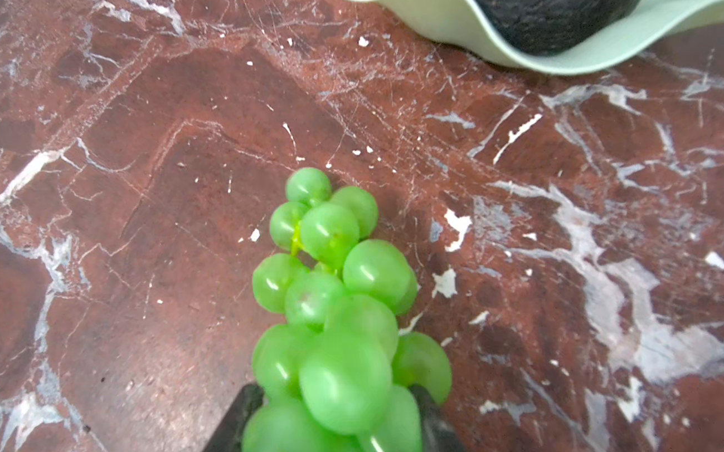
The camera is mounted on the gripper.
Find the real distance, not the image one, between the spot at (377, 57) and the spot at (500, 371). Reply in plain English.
Looks like 14.7 cm.
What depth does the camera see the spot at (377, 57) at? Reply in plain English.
The camera is 19.5 cm from the spot at (377, 57).
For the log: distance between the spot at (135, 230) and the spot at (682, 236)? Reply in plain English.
They're about 23.0 cm apart.
